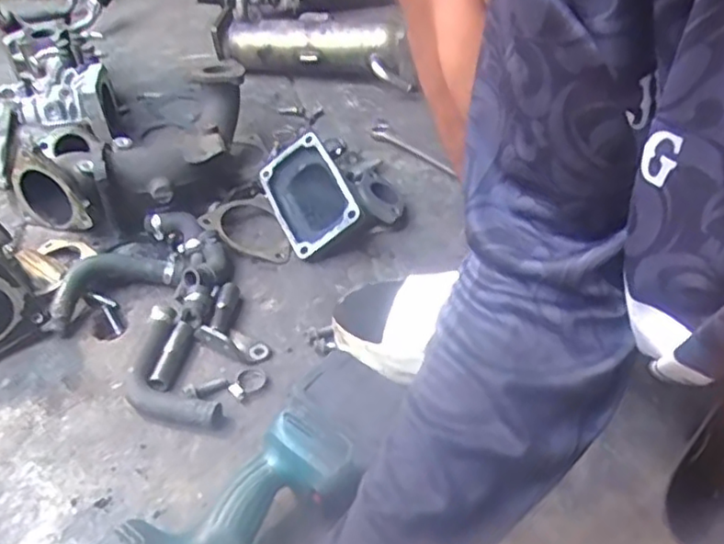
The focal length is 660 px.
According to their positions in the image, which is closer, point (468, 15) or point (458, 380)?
point (458, 380)

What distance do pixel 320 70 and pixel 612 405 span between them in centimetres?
86.4

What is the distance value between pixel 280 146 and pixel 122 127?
0.245m

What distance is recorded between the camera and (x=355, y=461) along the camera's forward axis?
0.511 m

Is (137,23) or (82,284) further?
(137,23)

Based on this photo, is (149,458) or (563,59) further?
(149,458)

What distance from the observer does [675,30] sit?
0.794 ft

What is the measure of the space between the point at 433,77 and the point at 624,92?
21.7cm

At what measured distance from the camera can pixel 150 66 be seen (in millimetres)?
1158

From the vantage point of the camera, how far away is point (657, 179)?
0.270 meters

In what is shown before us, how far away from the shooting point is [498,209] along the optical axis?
0.365 metres

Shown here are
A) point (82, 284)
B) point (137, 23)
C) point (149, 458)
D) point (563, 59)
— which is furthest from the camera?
point (137, 23)

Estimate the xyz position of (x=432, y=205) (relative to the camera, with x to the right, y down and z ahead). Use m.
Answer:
(0.093, -0.088, 0.869)

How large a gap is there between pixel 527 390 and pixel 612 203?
105 mm

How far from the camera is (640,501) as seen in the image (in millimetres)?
561

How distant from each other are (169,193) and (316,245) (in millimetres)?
183

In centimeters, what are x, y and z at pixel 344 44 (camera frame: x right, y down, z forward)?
(-2.9, -37.3, 108.0)

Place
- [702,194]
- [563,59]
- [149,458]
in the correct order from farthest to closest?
[149,458]
[563,59]
[702,194]

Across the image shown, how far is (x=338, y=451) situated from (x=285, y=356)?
18.6 centimetres

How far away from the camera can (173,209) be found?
2.615ft

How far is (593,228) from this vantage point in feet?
1.130

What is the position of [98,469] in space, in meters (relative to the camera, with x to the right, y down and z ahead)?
(-0.233, 0.174, 0.583)

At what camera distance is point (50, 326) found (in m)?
0.678
